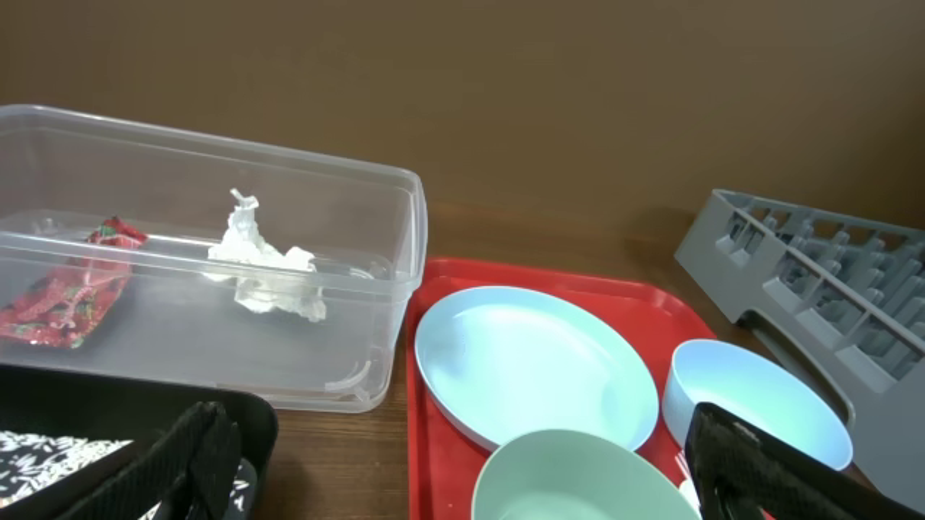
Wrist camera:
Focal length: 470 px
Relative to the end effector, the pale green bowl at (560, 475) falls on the right.
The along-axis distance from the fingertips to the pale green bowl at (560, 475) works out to 11.6 centimeters.
